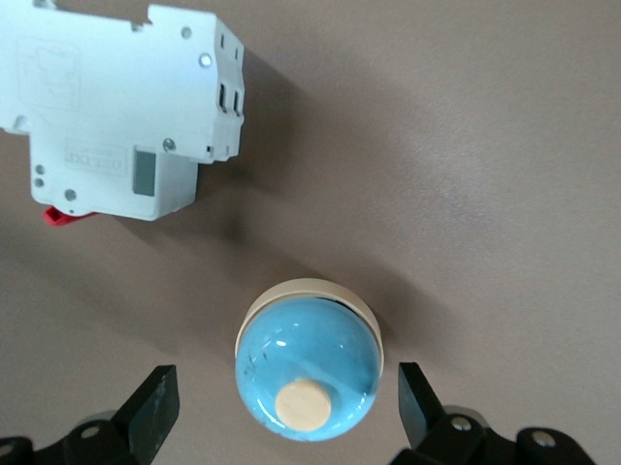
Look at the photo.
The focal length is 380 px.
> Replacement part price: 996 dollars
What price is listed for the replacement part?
996 dollars
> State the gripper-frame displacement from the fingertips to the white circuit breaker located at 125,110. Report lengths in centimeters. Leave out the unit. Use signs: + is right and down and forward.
[-4.8, -10.3, -3.5]
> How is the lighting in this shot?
Fairly dim, with soft shadows
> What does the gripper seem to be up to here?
It seems to be lining up to grasp the blue rounded object.
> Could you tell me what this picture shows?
A white circuit breaker with a red part and a glossy blue rounded object with a cream rim and knob sit on a plain beige-grey surface, with two black gripper fingers at the bottom edge.
